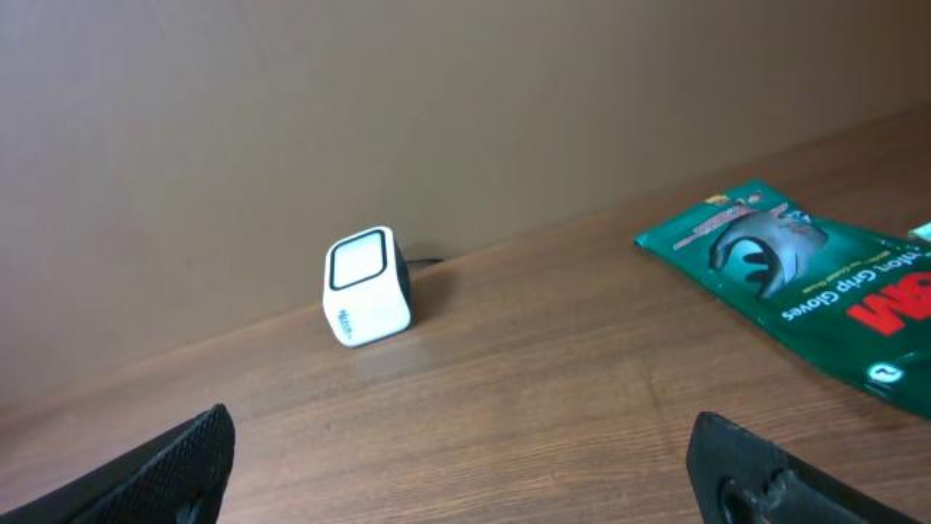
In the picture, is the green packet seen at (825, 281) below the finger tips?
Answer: No
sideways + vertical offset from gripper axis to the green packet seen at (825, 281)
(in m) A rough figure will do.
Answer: Right 0.26 meters; down 0.08 meters
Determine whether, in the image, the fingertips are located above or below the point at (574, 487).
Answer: Above
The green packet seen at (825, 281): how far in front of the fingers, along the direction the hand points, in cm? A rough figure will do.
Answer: 23 centimeters
